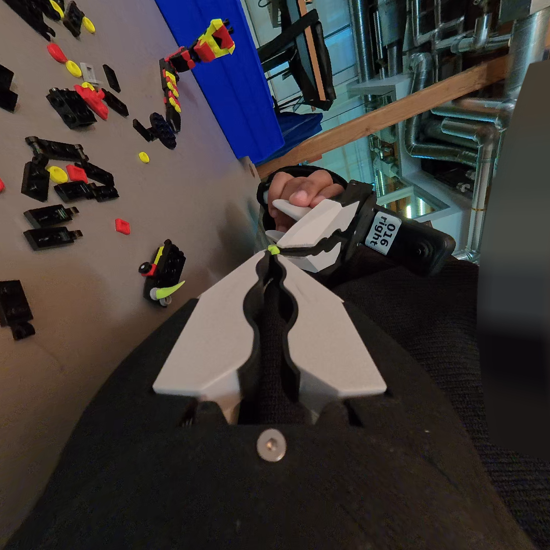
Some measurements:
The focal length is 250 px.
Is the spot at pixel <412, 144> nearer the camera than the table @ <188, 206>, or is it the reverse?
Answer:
the table @ <188, 206>
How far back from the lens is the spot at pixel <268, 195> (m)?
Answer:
around 0.265m
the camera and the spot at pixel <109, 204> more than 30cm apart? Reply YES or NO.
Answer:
NO
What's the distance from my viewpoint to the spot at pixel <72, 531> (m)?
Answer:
around 0.039m
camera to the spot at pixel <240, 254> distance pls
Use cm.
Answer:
around 35.4cm
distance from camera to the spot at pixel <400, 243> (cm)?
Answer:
around 24.9cm
